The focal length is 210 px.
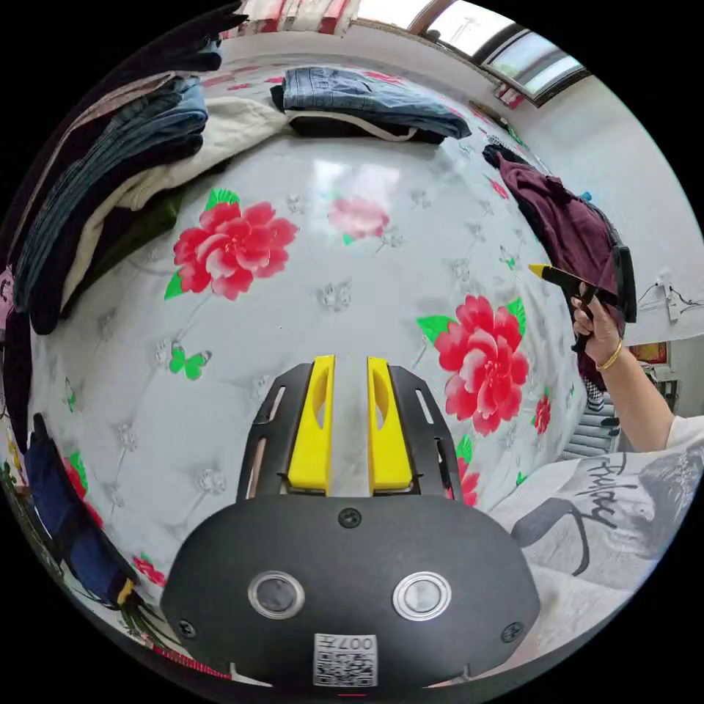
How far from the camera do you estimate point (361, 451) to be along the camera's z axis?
0.200m

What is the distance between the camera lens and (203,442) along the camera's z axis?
166 millimetres

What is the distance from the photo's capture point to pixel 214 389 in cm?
17.5

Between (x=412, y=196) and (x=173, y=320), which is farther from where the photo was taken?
(x=412, y=196)

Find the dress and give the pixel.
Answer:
(568, 227)

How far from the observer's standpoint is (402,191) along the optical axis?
0.262m

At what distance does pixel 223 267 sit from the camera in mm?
188

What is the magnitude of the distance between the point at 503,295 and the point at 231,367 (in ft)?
1.317

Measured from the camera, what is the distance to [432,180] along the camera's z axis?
0.287 m

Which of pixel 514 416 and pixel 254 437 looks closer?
pixel 254 437

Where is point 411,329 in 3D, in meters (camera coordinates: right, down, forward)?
(0.066, -0.032, 0.230)

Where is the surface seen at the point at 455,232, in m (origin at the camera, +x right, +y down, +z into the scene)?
(0.164, -0.203, 0.275)

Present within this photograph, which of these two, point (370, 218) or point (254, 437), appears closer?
point (254, 437)

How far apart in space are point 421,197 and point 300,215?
0.205 meters

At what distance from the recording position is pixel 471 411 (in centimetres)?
23.8

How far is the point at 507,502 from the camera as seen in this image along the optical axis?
9.86 inches

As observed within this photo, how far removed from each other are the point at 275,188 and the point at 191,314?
19.9 centimetres

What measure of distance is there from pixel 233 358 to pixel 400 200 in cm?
31.4
